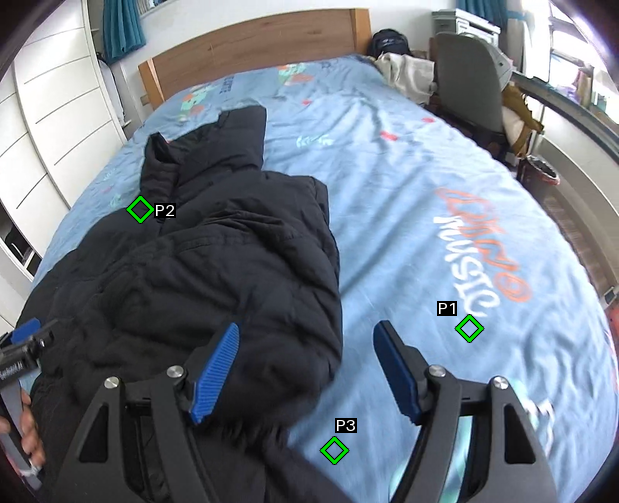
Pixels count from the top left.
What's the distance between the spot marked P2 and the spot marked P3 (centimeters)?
The distance separating the spot marked P2 and the spot marked P3 is roughly 43.4 centimeters.
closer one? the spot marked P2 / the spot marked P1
Checking the spot marked P2 against the spot marked P1, the one with less depth is the spot marked P1.
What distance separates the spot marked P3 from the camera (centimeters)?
The camera sees the spot marked P3 at a depth of 14.4 centimeters.
